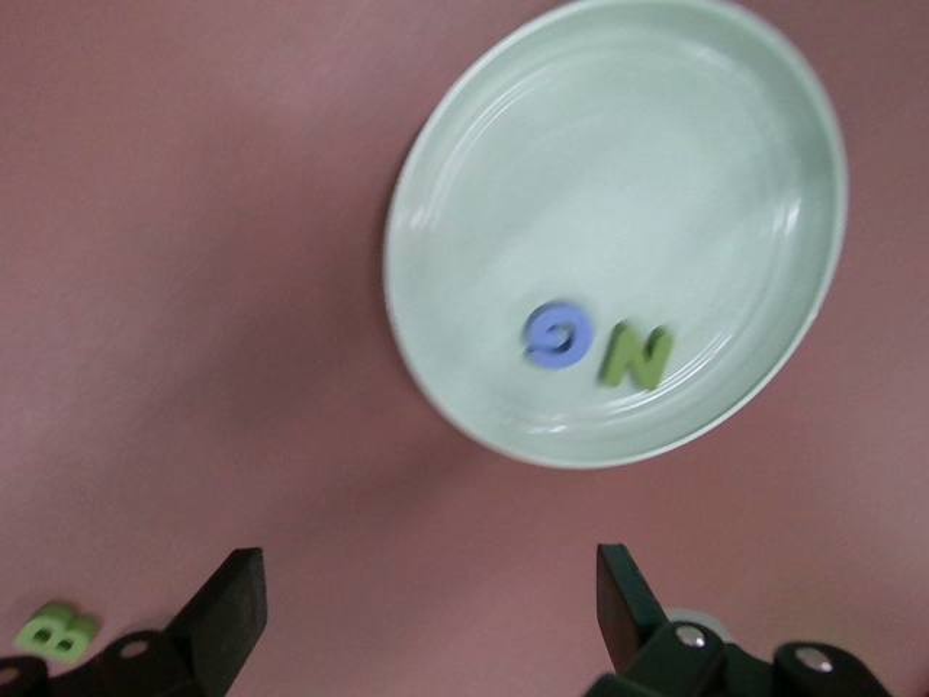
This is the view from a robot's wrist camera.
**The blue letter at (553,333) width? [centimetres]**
Around 3.2 cm, I'd say.

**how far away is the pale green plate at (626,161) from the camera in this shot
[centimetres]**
Close to 23.9 cm.

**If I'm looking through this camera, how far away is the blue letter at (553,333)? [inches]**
Close to 10.3 in.

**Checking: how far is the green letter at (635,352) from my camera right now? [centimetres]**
About 27.0 cm.

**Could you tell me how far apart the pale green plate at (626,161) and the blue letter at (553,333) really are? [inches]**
About 3.2 in apart.

